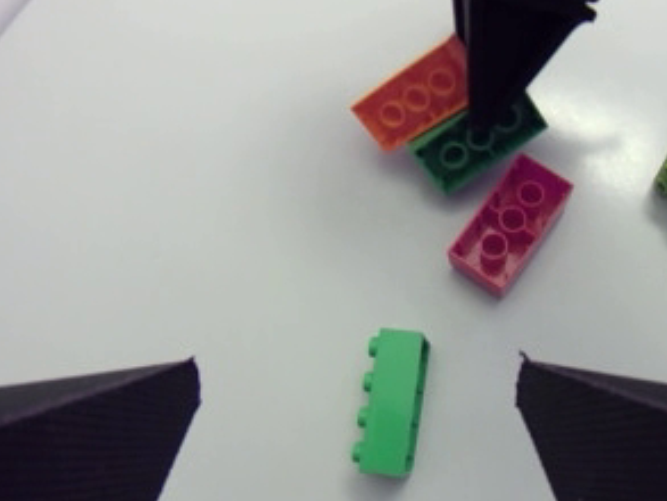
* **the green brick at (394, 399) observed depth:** 21.0cm.
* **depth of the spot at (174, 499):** 25.1cm.
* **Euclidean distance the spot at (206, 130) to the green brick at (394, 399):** 21.3cm.
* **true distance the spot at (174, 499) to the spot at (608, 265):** 25.9cm.
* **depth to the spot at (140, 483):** 8.1cm.
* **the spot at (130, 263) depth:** 30.9cm.
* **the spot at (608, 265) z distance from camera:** 23.0cm.
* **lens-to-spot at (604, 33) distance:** 27.2cm.
